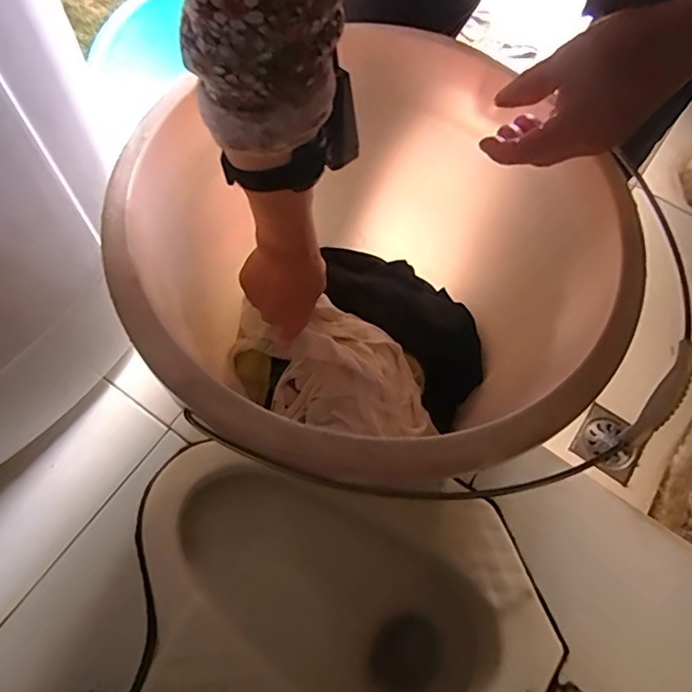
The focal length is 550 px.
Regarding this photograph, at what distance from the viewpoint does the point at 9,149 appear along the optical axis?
0.36 meters

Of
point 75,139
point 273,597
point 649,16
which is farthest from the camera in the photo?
point 273,597

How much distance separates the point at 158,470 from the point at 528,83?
0.54 meters

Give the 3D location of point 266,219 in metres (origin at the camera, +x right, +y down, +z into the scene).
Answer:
(-0.063, -0.100, 0.428)

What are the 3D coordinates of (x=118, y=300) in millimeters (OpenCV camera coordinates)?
(-142, -28, 336)

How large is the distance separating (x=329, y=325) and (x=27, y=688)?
473 millimetres

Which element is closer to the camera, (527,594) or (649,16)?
(649,16)

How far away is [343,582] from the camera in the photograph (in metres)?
0.63

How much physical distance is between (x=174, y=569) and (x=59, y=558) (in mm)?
126

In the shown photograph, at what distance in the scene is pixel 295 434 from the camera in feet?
1.00

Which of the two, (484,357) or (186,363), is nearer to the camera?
(186,363)

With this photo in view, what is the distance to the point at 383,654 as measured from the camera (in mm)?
638

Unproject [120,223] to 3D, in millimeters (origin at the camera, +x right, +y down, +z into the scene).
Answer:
(-146, -79, 347)

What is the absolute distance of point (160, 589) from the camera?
1.928 feet

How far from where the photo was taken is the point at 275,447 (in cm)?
30.4

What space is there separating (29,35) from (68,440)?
451 mm

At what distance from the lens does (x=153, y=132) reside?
37.9cm

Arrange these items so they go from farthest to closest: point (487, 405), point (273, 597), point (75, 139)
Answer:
point (273, 597) → point (487, 405) → point (75, 139)

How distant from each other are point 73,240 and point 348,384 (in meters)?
0.29

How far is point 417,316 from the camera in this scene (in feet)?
2.03

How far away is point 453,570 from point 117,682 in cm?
37.6

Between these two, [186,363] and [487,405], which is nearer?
[186,363]

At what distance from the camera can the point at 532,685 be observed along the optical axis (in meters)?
0.57
